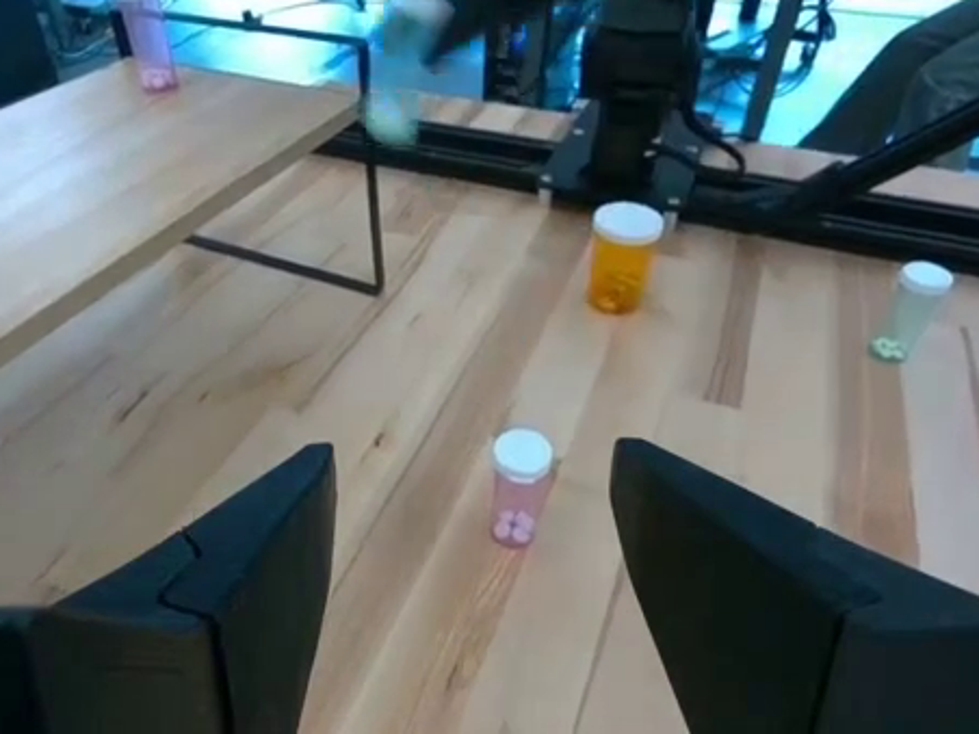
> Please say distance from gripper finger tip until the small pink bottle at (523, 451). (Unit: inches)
8.6 in
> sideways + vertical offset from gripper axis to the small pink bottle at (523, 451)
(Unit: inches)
right: 1.7 in, down: 3.9 in
